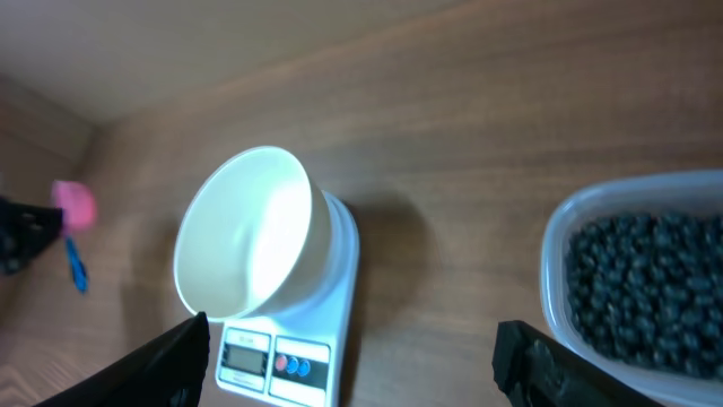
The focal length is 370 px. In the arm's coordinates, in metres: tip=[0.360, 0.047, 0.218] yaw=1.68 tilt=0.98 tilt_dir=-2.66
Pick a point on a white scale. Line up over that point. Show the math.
White scale: at (282, 348)
Spot straight below the gripper: (500, 368)
Gap right in the picture: about -0.198 m
Gap up in the picture: about 0.019 m
Picture right, in the arm's axes = (cos(yaw), sin(yaw)) = (cos(1.68), sin(1.68)) = (-0.109, 0.994)
Picture up, in the arm's axes = (-sin(yaw), cos(yaw)) = (-0.994, -0.109)
Move = gap right * picture right + gap up * picture up = -0.198 * (-0.109, 0.994) + 0.019 * (-0.994, -0.109) = (0.003, -0.199) m
New position = tip + move = (0.360, 0.047) + (0.003, -0.199) = (0.363, -0.152) m
Distance to move = sqrt(0.003^2 + (-0.199)^2) = 0.199 m
Lined up before moving (within 0.02 m)? 0.199 >= 0.02, so no
